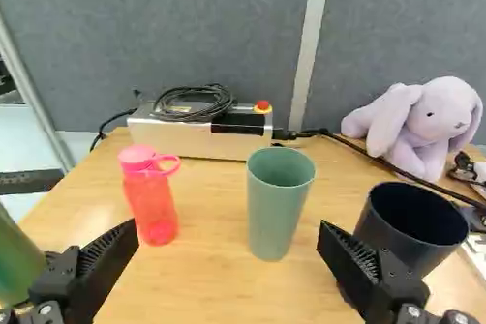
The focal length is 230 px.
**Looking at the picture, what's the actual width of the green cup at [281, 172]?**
67 millimeters

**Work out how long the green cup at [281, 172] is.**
157 millimeters

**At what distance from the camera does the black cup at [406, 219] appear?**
270 millimeters

